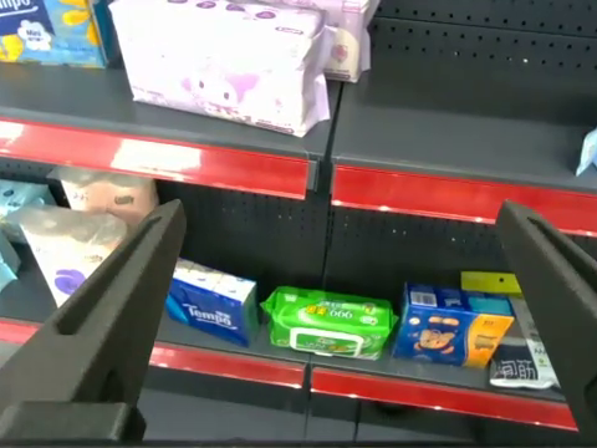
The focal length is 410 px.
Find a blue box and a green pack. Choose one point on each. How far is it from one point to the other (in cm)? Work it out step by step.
Blue box: pixel (455, 322), depth ≈ 60.6 cm
Green pack: pixel (328, 324), depth ≈ 60.7 cm
Difference across the image ≈ 18.9 cm
Depth difference = 60.7 - 60.6 = 0.1 cm
Total distance = sqrt(difference across the image^2 + depth difference^2) = sqrt(18.9^2 + 0.1^2) = 18.9 cm
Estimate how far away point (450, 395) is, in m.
0.653
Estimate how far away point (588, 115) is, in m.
0.494
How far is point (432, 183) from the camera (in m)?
0.378
